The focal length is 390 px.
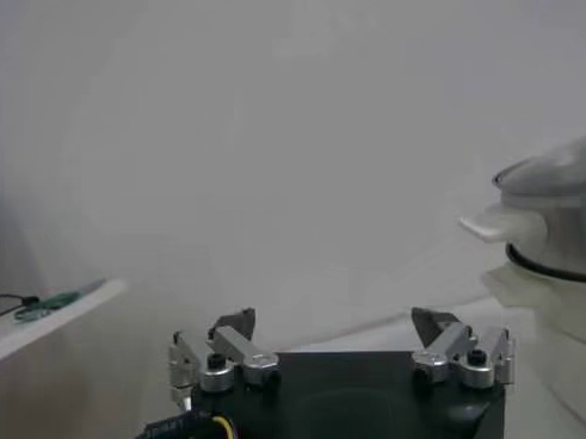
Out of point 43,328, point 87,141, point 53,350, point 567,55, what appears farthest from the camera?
point 53,350

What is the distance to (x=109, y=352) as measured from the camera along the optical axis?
29.40 inches

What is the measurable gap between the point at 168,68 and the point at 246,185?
0.233 metres

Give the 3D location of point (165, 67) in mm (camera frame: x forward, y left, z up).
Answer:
(667, 213, 254)

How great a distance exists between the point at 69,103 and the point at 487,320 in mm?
772

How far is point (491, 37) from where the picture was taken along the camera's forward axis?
1.911 ft

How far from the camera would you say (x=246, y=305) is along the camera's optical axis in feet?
2.283

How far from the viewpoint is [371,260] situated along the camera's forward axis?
65.4 centimetres

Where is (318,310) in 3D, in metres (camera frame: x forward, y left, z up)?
(0.678, -0.044, -0.158)

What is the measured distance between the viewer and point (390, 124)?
2.039ft

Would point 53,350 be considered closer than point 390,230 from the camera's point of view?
No

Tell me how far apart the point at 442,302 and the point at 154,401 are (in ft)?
1.835

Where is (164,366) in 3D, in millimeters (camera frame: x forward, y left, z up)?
(733, 238, -272)

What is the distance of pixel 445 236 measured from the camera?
631 millimetres

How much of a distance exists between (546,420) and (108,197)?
0.706 meters

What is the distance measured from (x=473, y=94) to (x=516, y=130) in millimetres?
88

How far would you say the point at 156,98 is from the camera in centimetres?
67.6

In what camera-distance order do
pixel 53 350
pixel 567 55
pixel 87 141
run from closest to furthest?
pixel 567 55
pixel 87 141
pixel 53 350

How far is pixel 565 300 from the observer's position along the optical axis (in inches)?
11.30

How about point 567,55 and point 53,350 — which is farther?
point 53,350

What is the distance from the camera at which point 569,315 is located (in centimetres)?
29.0

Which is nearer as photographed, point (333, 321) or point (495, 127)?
point (495, 127)

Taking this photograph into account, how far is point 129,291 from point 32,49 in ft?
1.483
